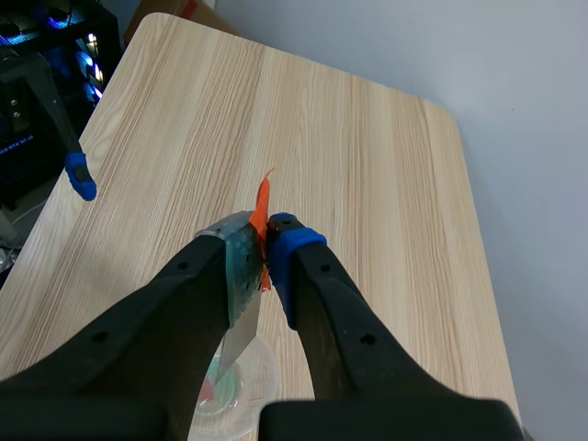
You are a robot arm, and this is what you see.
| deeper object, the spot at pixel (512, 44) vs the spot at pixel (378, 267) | spot at pixel (512, 44) |
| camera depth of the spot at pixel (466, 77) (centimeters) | 67.7 |
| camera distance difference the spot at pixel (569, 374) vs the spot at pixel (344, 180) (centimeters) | 35.6 |
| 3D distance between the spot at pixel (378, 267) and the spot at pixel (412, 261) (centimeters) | 5.9 |
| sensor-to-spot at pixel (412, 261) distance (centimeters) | 51.4 |
